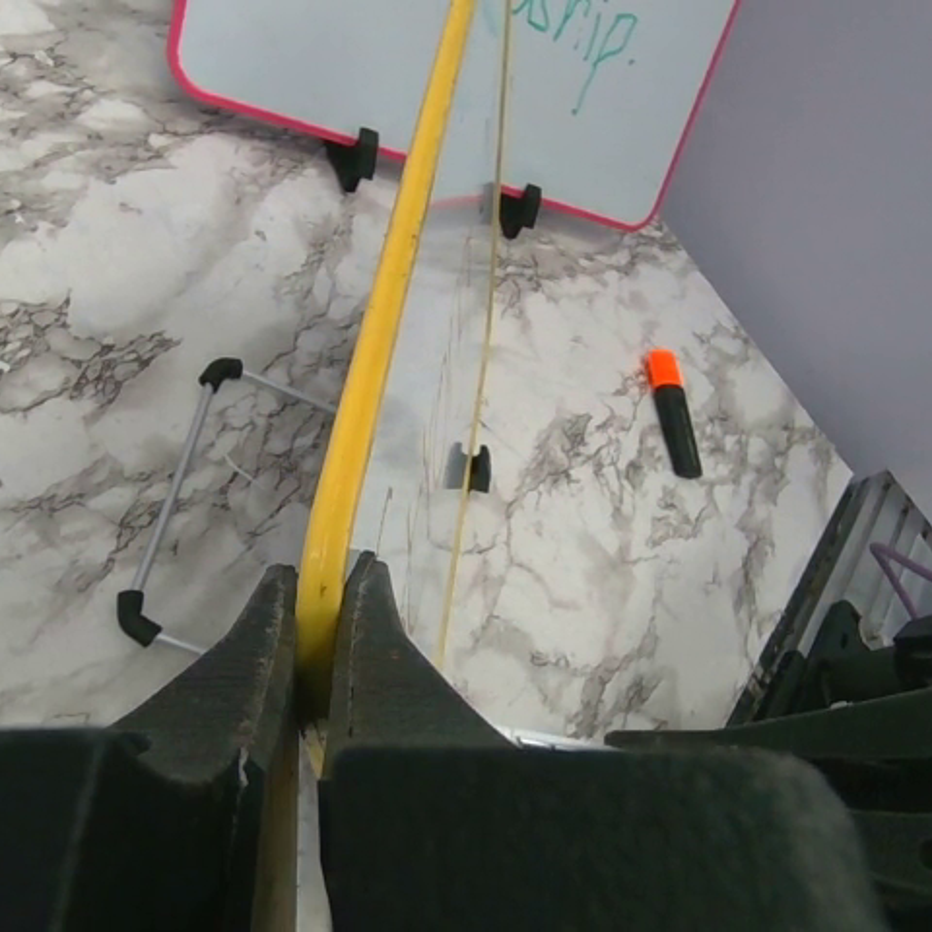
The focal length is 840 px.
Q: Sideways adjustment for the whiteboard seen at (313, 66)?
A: 2.1 cm left
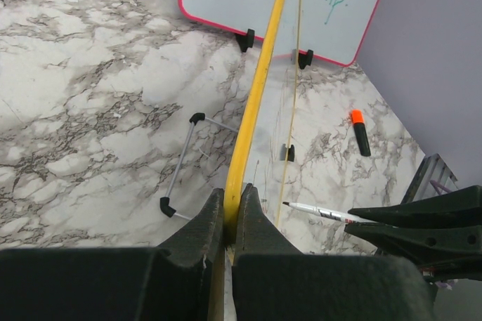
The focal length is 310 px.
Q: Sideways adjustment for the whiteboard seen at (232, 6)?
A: 1.7 cm left
